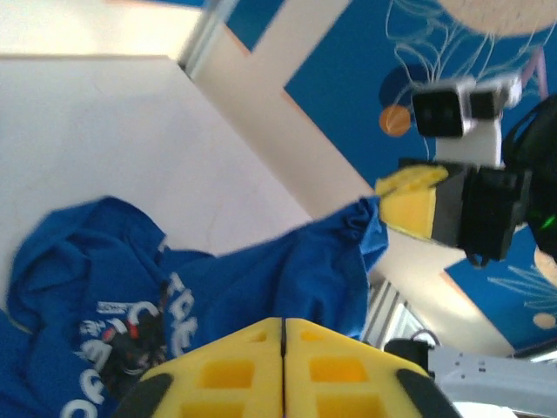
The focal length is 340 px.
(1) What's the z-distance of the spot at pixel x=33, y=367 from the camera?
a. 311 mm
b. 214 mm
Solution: a. 311 mm
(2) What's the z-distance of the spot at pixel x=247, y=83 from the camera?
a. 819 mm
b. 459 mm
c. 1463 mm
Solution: a. 819 mm
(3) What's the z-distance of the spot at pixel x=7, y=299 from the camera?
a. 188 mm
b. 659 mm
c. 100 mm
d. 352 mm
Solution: d. 352 mm
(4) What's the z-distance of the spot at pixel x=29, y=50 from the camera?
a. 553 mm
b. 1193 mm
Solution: a. 553 mm
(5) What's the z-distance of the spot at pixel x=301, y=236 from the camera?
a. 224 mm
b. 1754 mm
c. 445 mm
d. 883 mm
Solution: a. 224 mm
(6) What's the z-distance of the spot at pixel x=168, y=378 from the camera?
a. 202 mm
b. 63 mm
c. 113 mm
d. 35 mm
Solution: b. 63 mm
